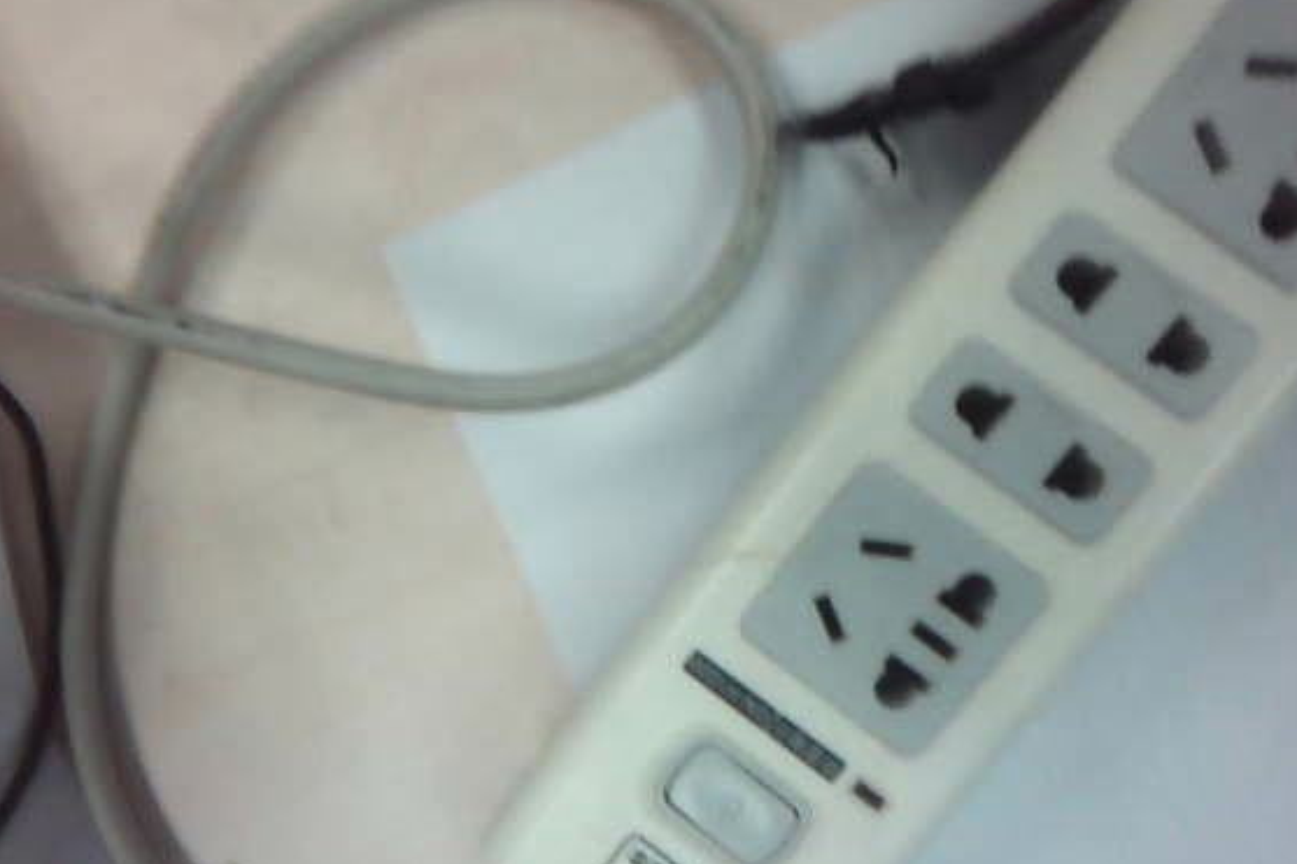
When shrinking the frame from the left edge only, which survives the crop longest, the power strip or the grey button seen at column 716, row 795?

the power strip

Which half of the photo could be discarded by mistake without losing the power strip, left or right?

left

In pixel coordinates with the origin at the top-left and y increasing downward, which has the smaller y value: the power strip or the grey button seen at column 716, row 795?

the power strip

